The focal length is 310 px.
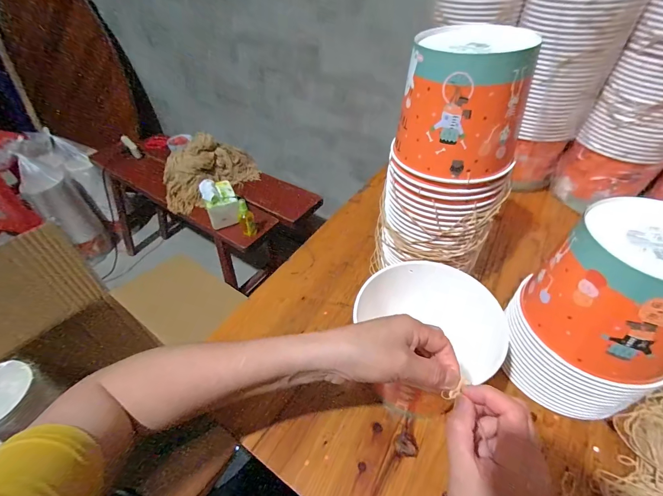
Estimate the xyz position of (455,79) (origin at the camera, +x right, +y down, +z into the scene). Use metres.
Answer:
(0.128, -0.173, 0.323)

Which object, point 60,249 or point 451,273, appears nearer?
point 451,273

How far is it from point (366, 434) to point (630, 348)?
0.292 m

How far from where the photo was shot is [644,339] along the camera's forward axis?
0.286 meters

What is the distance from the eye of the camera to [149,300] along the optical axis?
108.7 cm

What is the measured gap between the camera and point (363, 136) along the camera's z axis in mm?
1029

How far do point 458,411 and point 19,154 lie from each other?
163.2 cm

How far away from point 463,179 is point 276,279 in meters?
0.347

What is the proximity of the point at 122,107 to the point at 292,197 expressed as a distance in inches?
35.87

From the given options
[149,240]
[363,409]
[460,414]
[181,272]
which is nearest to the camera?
[460,414]

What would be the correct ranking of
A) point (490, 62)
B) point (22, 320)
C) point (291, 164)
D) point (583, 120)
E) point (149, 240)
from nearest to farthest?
point (490, 62)
point (583, 120)
point (22, 320)
point (291, 164)
point (149, 240)

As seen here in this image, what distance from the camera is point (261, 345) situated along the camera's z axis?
10.78 inches

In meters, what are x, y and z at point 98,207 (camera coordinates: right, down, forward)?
(-0.987, -0.171, 1.334)

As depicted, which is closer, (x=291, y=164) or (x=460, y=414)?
(x=460, y=414)

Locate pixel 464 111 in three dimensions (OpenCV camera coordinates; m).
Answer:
(0.143, -0.147, 0.337)

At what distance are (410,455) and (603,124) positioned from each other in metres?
0.641

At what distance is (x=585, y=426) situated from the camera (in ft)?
1.275

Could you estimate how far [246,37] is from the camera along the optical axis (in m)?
1.099

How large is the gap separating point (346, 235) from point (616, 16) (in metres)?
0.548

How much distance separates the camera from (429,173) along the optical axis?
1.289 ft

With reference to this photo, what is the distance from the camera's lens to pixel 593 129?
0.581 metres

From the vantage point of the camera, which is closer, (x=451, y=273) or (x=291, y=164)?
(x=451, y=273)

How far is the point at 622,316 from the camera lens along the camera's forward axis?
0.945ft
